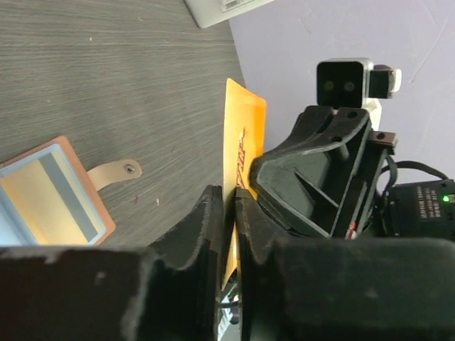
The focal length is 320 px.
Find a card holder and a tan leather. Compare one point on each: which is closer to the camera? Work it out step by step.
Card holder: pixel (38, 199), depth ≈ 25.5 cm
Tan leather: pixel (109, 173), depth ≈ 31.8 cm
Comparison: 25.5 < 31.8
Closer: card holder
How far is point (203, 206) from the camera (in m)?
0.115
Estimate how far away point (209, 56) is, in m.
0.558
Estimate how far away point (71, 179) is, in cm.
28.6
